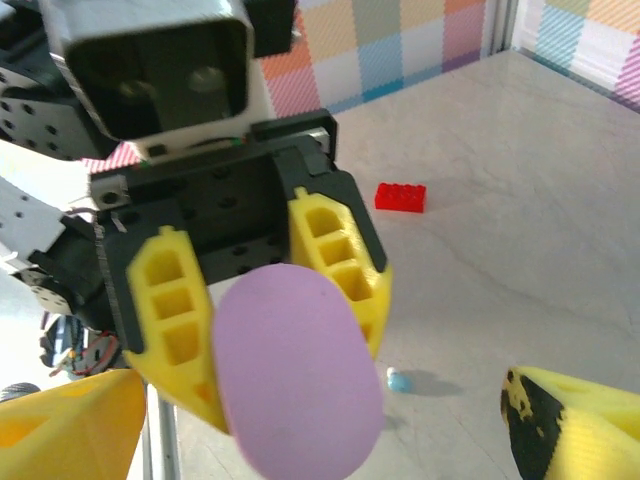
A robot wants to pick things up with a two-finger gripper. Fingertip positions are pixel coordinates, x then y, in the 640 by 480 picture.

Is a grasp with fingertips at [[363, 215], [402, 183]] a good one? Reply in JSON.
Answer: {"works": true}

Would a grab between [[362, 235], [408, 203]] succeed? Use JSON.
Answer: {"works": false, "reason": "finger_hits_object"}

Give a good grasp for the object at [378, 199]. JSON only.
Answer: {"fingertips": [[371, 199], [431, 195]]}

